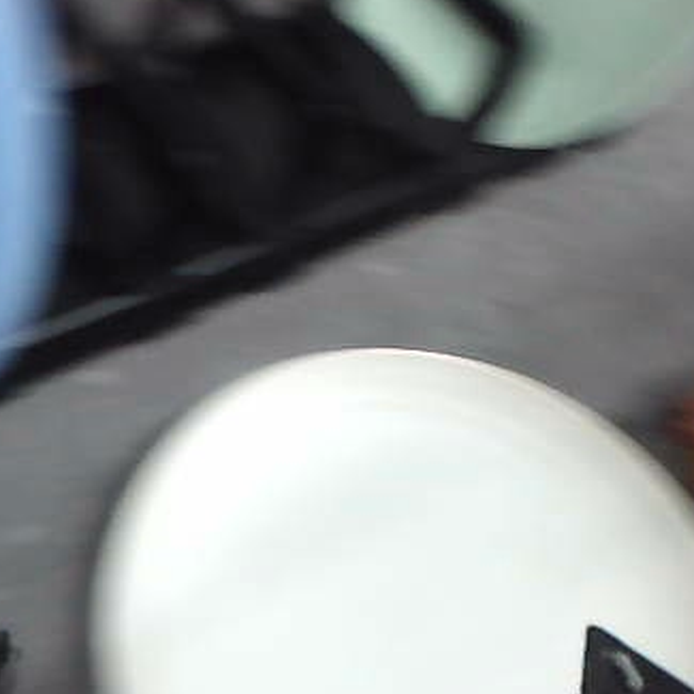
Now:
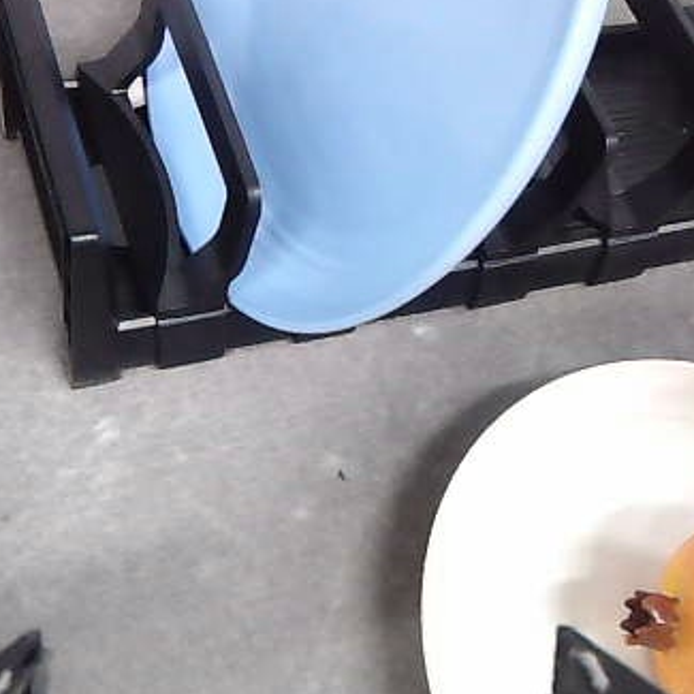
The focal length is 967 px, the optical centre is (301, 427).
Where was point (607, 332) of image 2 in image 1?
[287, 333]
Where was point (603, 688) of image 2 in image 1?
on the gripper
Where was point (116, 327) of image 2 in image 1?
out of view
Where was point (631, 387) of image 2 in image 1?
[299, 387]
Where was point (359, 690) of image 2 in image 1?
out of view
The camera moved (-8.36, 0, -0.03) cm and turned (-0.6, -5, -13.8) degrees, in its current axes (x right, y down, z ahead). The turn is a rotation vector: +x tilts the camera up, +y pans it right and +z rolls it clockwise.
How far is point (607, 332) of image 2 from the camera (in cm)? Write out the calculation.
Same point in image 1: (287, 333)
Lens distortion: small
Corrected for the turn = (287, 333) rotated by (0.6, 5, 13.8) degrees = (395, 332)
Shift in x = 395 - 607 = -212 px
Pixels from centre = 395 - 301 = 94 px
Depth = (focal length × move right - pixels from centre × move ahead) / shift = (967 × (-8.36) - 94 × (-0.03)) / (-212) = (-8084.12 - (-2.82)) / (-212) = -8081.3 / (-212) = 38.1 cm
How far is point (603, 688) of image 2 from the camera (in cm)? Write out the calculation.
Same point in image 1: it moves with the camera, so can't triangulate
Depth ≈ 11.0 cm
